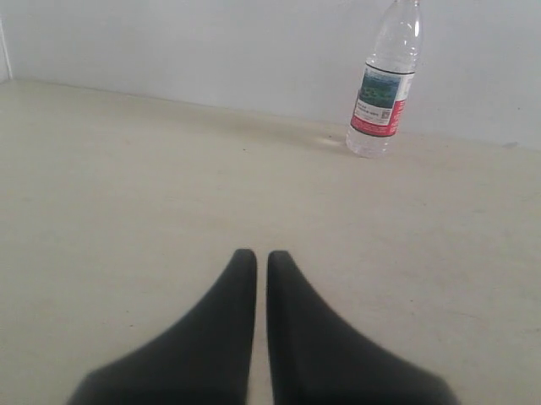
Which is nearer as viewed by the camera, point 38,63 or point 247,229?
point 247,229

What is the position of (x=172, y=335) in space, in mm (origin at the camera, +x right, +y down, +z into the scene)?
(-16, 25, 69)

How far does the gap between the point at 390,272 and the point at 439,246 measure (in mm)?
74

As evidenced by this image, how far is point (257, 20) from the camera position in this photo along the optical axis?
1.982 ft

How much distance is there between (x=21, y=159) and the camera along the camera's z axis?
500mm

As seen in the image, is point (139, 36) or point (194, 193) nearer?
point (194, 193)

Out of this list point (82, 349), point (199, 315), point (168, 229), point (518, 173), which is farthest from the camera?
point (518, 173)

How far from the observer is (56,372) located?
0.282m

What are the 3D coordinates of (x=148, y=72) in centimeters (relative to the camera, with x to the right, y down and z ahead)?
(-19.0, -17.7, 66.0)

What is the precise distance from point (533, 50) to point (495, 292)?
1.295ft

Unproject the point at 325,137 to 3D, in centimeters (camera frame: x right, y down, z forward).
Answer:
(8.6, -7.0, 63.3)

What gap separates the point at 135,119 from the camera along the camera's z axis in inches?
24.62

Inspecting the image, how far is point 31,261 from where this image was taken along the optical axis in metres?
0.364

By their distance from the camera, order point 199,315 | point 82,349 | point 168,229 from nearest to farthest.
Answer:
point 199,315
point 82,349
point 168,229

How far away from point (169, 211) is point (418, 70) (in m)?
0.424

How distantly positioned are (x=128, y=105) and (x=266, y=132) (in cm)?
22.6

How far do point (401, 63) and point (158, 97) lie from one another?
38.3 centimetres

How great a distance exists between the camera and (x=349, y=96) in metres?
0.655

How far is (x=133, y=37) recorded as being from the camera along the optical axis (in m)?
0.632

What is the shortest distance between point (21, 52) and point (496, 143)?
30.19 inches

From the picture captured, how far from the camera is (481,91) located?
633 millimetres

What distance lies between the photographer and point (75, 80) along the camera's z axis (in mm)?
681
